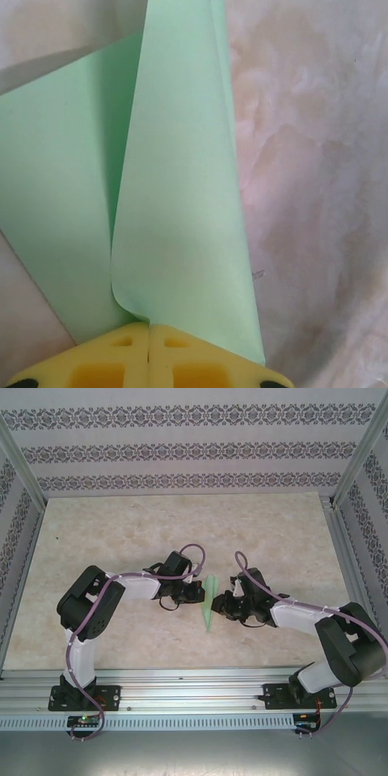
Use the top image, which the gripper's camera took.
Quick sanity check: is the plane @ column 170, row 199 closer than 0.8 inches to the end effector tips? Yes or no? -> no
